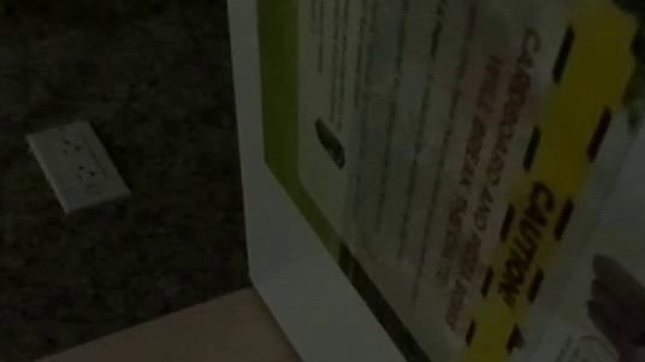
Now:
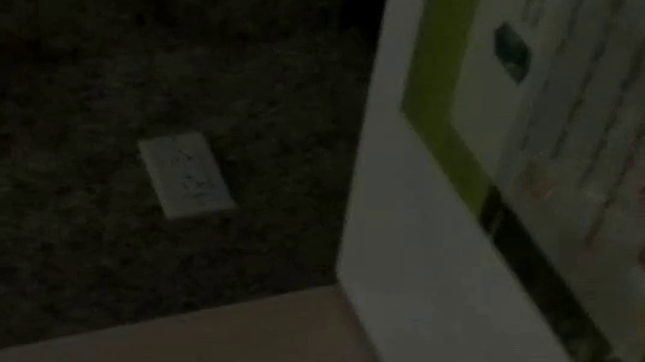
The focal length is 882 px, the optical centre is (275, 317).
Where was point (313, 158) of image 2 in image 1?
[200, 136]
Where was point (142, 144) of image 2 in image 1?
[30, 138]
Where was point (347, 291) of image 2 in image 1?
[261, 294]
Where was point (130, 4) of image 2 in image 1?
out of view
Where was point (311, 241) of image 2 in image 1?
[207, 220]
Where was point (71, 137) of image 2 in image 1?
out of view
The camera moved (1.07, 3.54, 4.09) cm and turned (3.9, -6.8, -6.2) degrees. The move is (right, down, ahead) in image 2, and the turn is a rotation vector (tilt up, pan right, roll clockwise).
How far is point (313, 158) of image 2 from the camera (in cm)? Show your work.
Match in image 1: (200, 136)
Lens distortion: small
Corrected for the turn = (200, 136) rotated by (-3.9, 6.8, 6.2) degrees = (321, 197)
Shift in y = 197 - 158 = 39 px
Pixels from centre = 197 - 317 = -120 px
Depth = (focal length × move down - pixels from centre × move ahead) / shift = (882 × 3.54 - (-120) × 4.09) / 39 = (3122.28 - (-490.8)) / 39 = 3613.08 / 39 = 92.6 cm
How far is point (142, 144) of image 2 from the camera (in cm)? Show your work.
Match in image 1: (30, 138)
Lens distortion: small
Corrected for the turn = (30, 138) rotated by (-3.9, 6.8, 6.2) degrees = (158, 184)
Shift in y = 184 - 144 = 40 px
Pixels from centre = 184 - 317 = -133 px
Depth = (focal length × move down - pixels from centre × move ahead) / shift = (882 × 3.54 - (-133) × 4.09) / 40 = (3122.28 - (-543.97)) / 40 = 3666.25 / 40 = 91.7 cm
